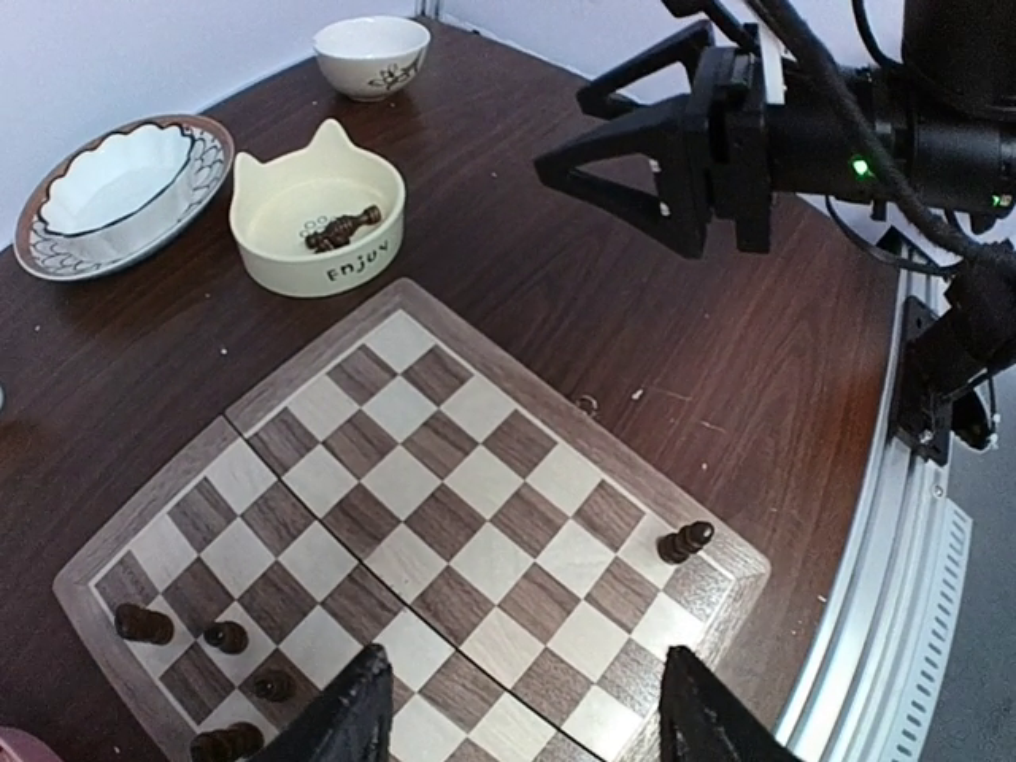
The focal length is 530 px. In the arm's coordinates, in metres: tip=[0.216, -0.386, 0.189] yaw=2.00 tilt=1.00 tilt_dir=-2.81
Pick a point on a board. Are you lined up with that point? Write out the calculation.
Board: pixel (404, 496)
Going straight down, the gripper lands at: (477, 687)
Offset right in the picture: about -0.039 m
Offset up in the picture: about 0.092 m
Picture right, in the arm's axes = (cos(yaw), sin(yaw)) = (cos(2.00), sin(2.00)) = (-0.416, 0.909)
Picture up, in the arm's axes = (-sin(yaw), cos(yaw)) = (-0.909, -0.416)
Move = offset right * picture right + offset up * picture up = -0.039 * (-0.416, 0.909) + 0.092 * (-0.909, -0.416) = (-0.067, -0.074) m
Goal = tip + move = (0.216, -0.386) + (-0.067, -0.074) = (0.149, -0.460) m
Distance to move = sqrt((-0.067)^2 + (-0.074)^2) = 0.100 m
Lined up (within 0.02 m)? 0.100 >= 0.02, so no
